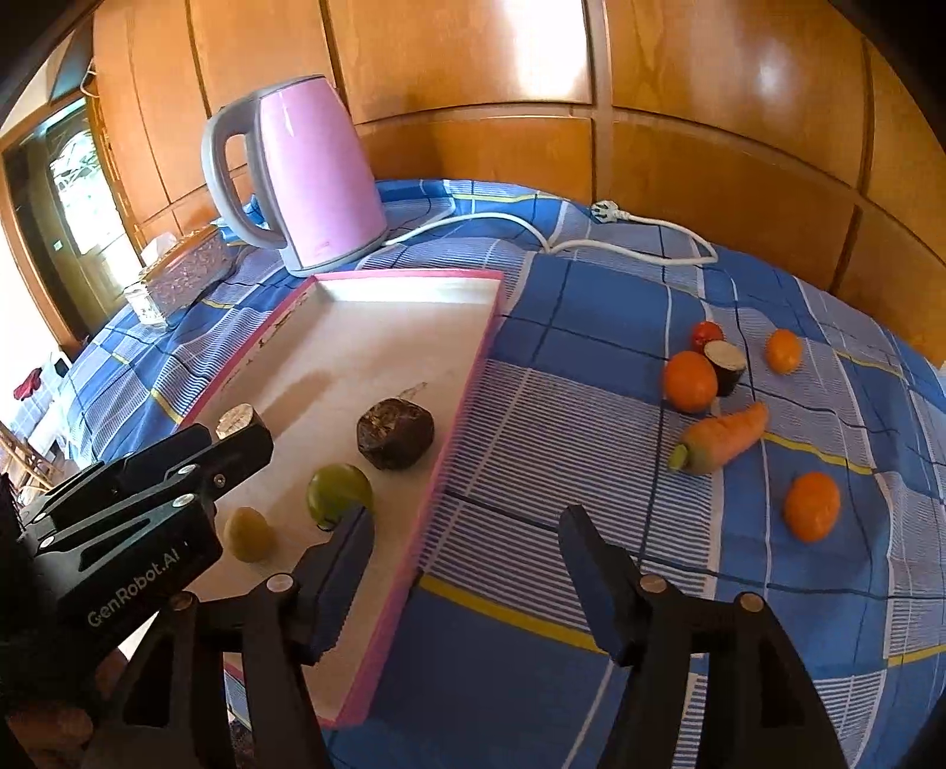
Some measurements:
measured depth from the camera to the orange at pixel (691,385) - 18.7 cm
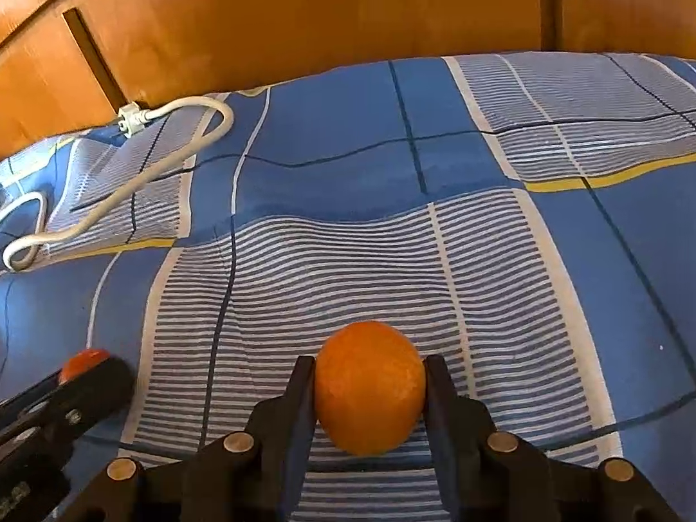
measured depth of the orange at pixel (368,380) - 9.8 cm
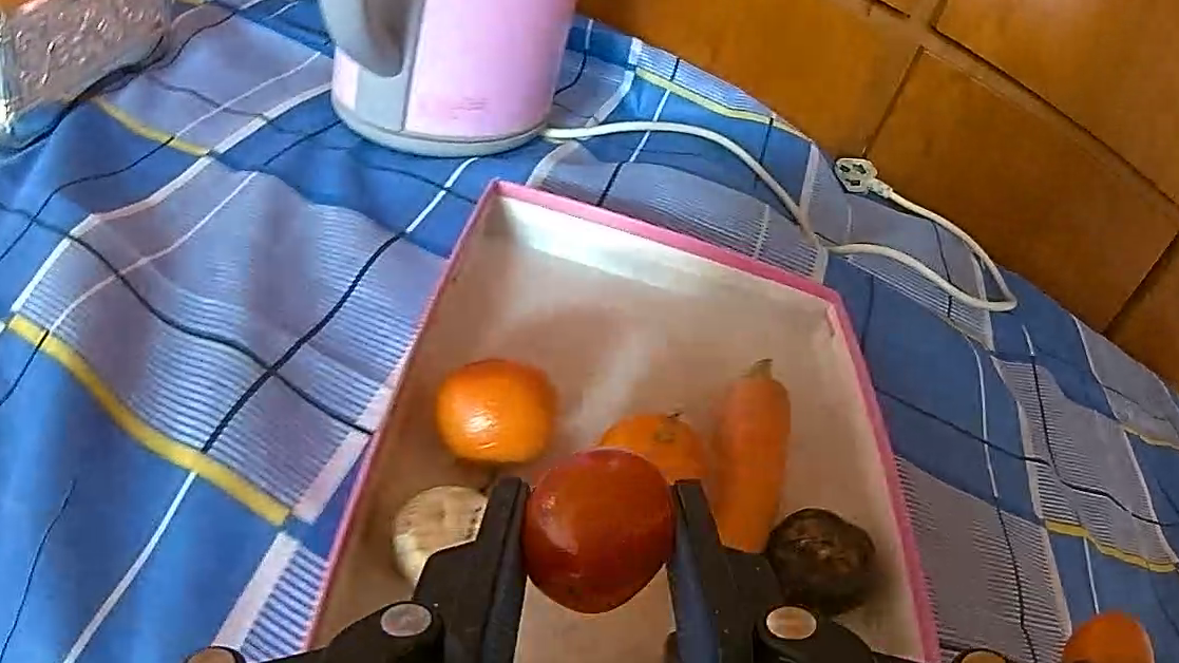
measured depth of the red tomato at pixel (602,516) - 10.2 cm
